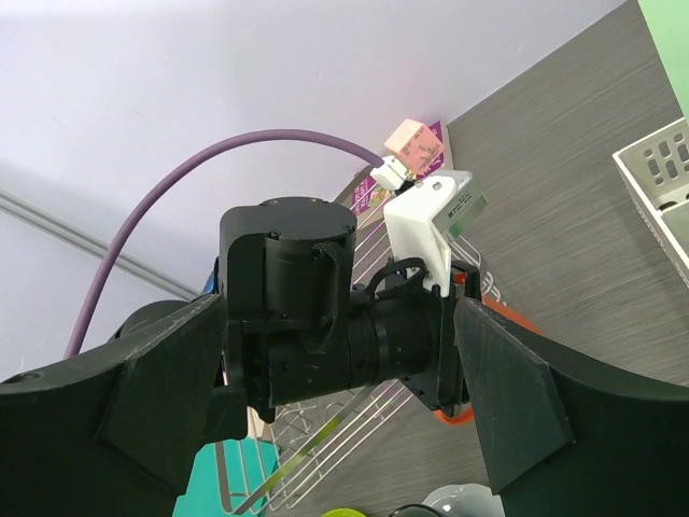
**Find the depth of the spot at pixel (x=596, y=252). In millimeters, please. Digits only.**
440

**Find the depth of the spot at pixel (x=311, y=421). In millimeters, please. Digits only.**
599

**Find the depth of the spot at pixel (x=134, y=279). In millimeters, please. Digits only.**
1032

**Find the depth of the spot at pixel (x=275, y=112). In millimeters, please. Digits only.**
734

**Find the depth of the spot at pixel (x=9, y=231). In millimeters, please. Digits only.**
864

**Find the depth of the spot at pixel (x=51, y=271). In millimeters, please. Digits only.**
891

**Find the real distance, not the image one, between the spot at pixel (x=266, y=59) and the spot at pixel (x=51, y=271). In millimeters, please. Digits only.**
651

**Is the spot at pixel (x=266, y=59) less than 1600 millimetres from the camera? Return a boolean.**
True

